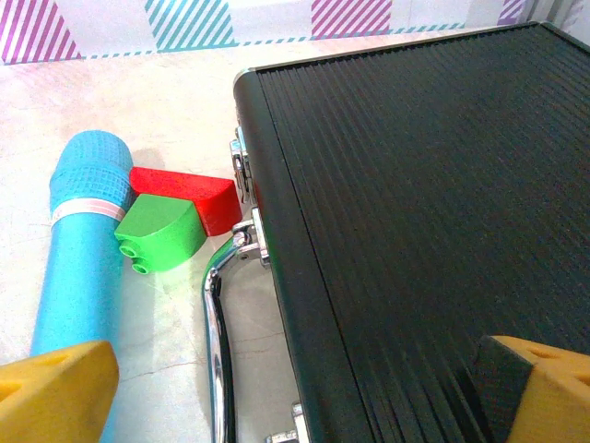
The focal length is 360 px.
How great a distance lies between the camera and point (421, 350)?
0.101 metres

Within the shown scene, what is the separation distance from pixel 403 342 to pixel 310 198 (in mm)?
63

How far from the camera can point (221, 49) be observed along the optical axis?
0.379 m

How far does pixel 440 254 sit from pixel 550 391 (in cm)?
5.8

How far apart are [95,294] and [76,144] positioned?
104 mm

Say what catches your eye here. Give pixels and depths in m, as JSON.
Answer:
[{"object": "green block", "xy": [159, 235], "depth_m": 0.183}, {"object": "red block", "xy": [189, 194], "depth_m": 0.195}, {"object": "black case", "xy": [415, 185], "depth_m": 0.143}, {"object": "teal tube", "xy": [78, 250], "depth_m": 0.169}, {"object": "chrome handle", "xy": [214, 342], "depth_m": 0.166}]

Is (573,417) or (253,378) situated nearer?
(573,417)

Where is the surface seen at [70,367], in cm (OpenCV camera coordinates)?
(-4.7, 3.1, 7.6)

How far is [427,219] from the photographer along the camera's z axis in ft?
0.431

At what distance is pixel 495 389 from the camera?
0.085 metres

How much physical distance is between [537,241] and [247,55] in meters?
0.326

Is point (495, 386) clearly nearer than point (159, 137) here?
Yes

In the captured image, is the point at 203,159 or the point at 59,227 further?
the point at 203,159

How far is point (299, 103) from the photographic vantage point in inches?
7.24

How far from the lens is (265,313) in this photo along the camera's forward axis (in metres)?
0.181

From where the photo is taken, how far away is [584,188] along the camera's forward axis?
0.448 feet

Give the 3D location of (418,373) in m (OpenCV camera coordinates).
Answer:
(0.035, 0.041, 0.097)

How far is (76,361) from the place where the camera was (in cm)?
7.8
